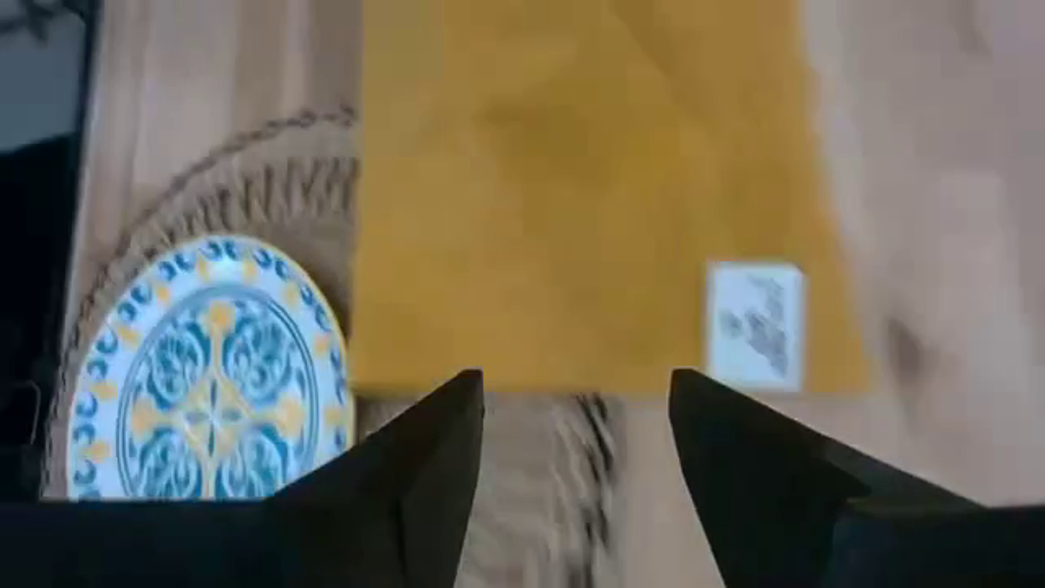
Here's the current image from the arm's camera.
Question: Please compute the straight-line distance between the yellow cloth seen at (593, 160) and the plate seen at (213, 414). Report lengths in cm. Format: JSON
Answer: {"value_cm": 25}

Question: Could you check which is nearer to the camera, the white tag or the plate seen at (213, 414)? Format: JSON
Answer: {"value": "white tag"}

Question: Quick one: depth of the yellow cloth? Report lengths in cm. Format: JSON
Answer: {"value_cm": 26}

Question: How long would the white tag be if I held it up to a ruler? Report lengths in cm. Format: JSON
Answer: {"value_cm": 5}

